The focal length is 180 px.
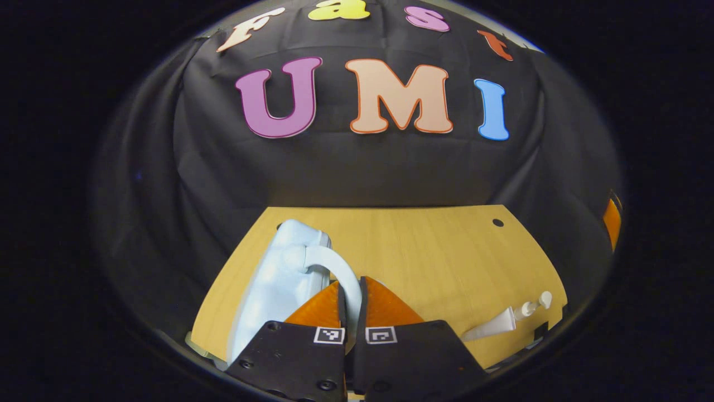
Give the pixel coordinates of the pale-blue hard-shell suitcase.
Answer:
(273, 290)

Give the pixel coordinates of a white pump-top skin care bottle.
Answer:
(510, 318)

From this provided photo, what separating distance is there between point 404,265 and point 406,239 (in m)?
0.109

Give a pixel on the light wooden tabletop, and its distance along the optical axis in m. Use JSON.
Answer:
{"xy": [424, 251], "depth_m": 0.479}

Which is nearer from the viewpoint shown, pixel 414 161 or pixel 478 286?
pixel 478 286

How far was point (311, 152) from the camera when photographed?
520 mm

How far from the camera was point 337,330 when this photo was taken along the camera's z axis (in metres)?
0.064

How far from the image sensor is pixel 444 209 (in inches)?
25.81

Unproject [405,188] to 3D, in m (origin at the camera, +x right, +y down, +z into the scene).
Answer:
(0.173, -0.063, 0.616)

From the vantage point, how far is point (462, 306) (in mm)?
300

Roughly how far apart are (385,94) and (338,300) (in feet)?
1.756

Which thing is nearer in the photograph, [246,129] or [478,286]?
[478,286]

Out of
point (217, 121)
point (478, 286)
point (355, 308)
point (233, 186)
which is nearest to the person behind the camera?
point (355, 308)

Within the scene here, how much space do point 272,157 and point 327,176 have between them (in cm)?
20.1

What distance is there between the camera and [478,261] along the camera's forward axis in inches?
16.20

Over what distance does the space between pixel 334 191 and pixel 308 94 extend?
374mm

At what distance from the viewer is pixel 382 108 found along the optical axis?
17.33 inches

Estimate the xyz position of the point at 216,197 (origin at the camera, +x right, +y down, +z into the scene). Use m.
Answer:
(-0.617, -0.030, 0.610)

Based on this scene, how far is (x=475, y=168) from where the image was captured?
0.562 metres

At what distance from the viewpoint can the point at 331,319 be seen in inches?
3.08
